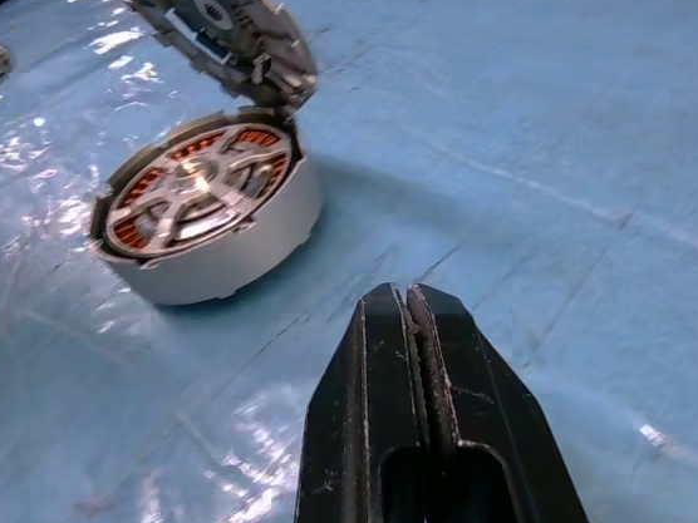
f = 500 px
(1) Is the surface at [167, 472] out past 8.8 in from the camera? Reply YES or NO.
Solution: NO
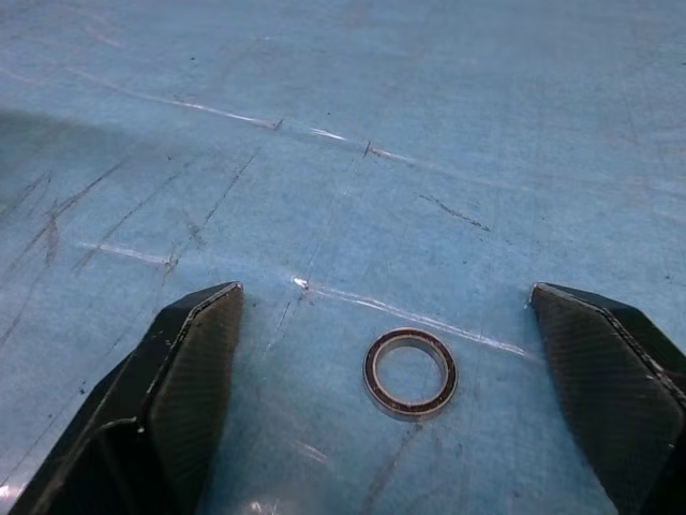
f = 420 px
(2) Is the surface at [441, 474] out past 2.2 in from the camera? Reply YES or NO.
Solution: YES
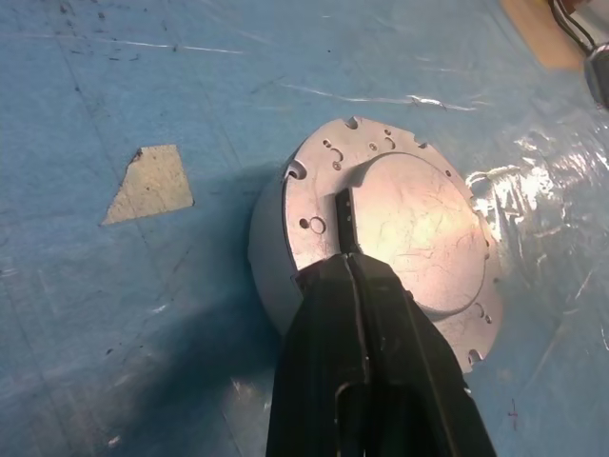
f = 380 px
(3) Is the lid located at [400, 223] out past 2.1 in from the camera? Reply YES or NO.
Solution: YES
